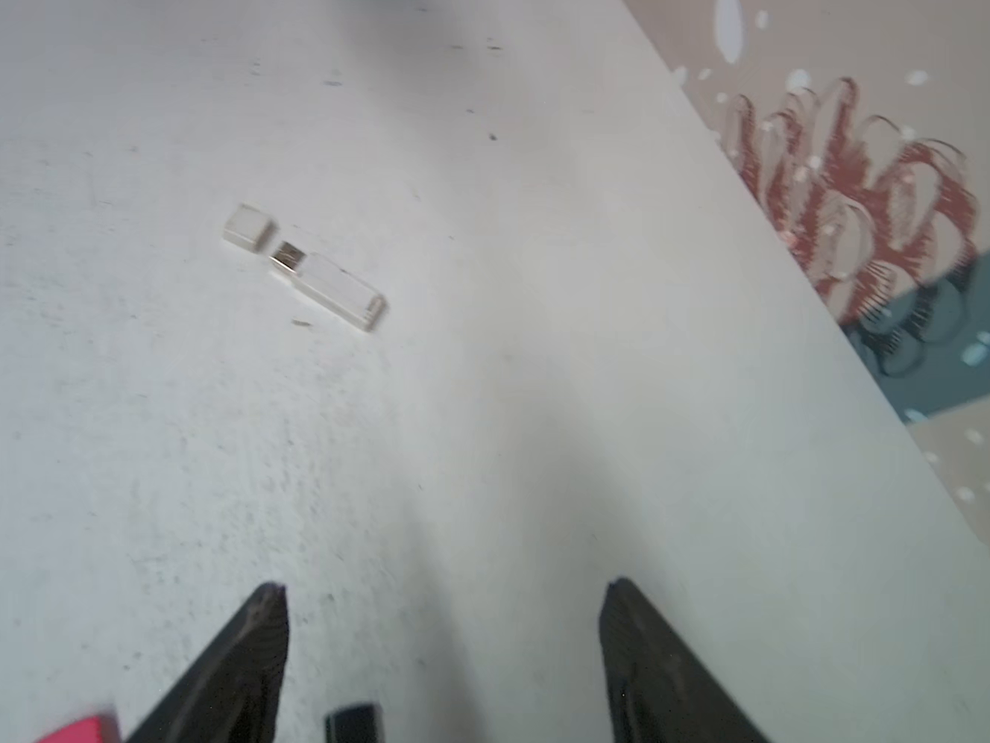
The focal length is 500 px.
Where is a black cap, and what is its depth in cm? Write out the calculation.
Location: (352, 734)
Endpoints: (325, 739), (383, 734)
Span in pixels = √((383 - 325)² + (739 - 734)²) = 58 px
Real span ≈ 1.9 cm
Distance = focal length · real span / span in pixels = 500 · 1.9 / 58 = 16.4 cm
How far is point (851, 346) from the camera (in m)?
0.401
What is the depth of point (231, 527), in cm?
18.4
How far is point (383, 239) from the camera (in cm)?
27.0
